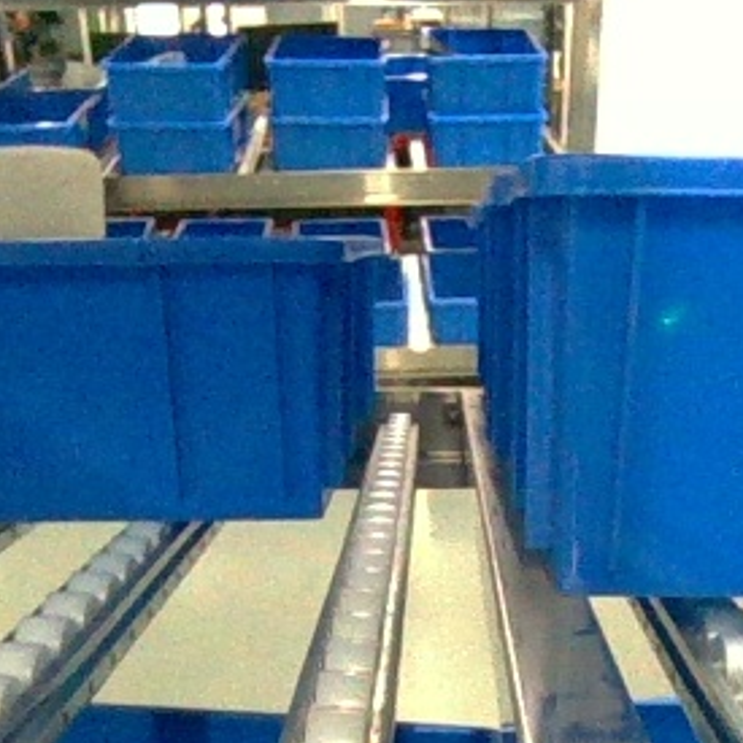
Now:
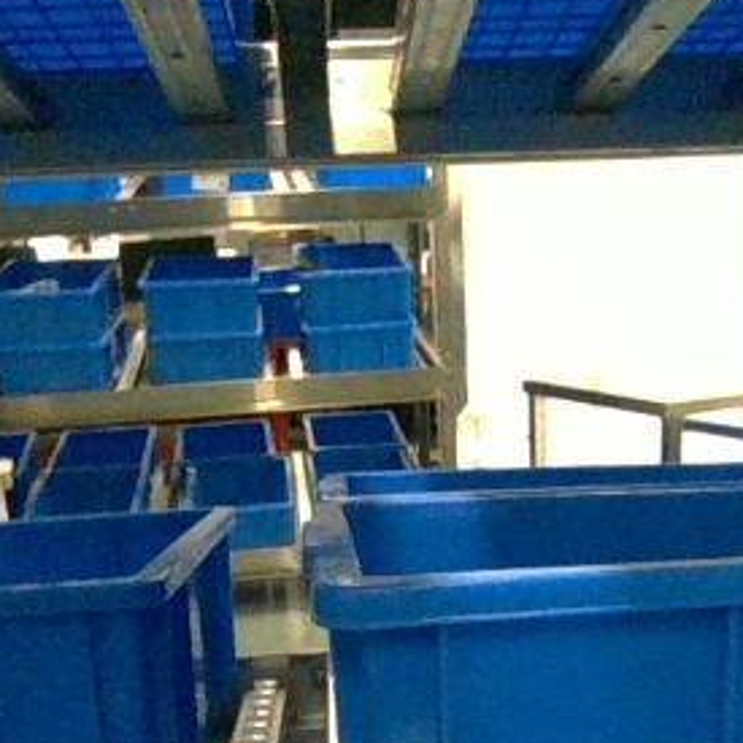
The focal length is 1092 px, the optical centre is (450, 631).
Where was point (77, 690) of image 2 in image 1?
[259, 344]
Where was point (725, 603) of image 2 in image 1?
out of view
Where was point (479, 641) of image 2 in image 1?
[672, 222]
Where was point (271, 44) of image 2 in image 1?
out of view
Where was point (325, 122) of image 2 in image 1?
out of view
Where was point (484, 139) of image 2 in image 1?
out of view
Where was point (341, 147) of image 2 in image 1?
out of view
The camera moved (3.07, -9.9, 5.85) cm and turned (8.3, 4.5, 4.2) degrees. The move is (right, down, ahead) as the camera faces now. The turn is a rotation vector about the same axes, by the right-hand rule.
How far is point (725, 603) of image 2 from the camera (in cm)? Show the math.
Same point in image 1: out of view, so can't triangulate
Depth by eye ~ 36.3 cm
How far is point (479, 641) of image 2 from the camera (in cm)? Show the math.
Same point in image 1: (672, 222)
Lens distortion: small
Without the rotation = (672, 222) rotated by (-8.3, -4.5, -4.2) degrees = (553, 387)
Disparity in y = 387 - 641 = -254 px
Pixels from centre = 387 - 631 = -244 px
Depth = (focal length * move down - pixels from centre * move ahead) / disparity = (1092 * (-9.9) - (-244) * 5.85) / (-254) = (-10810.8 - (-1427.4)) / (-254) = -9383.4 / (-254) = 36.9 cm
